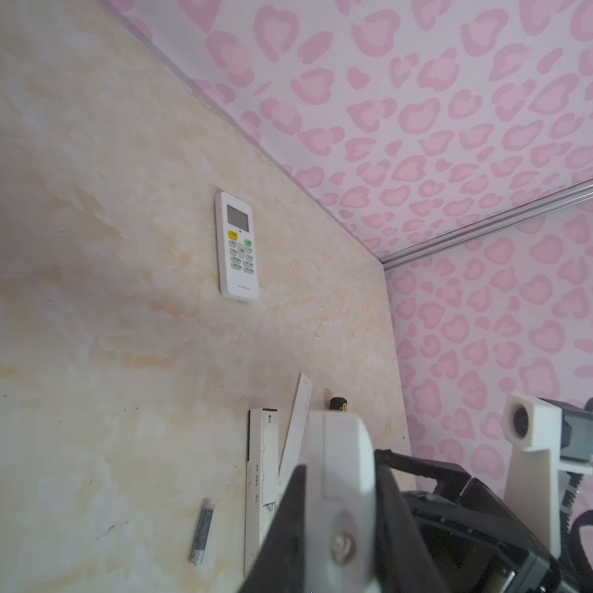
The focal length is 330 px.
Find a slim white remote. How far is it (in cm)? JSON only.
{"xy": [232, 213], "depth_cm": 42.8}
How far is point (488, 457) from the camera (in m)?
0.770
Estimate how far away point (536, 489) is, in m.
0.218
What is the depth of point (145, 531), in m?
0.266
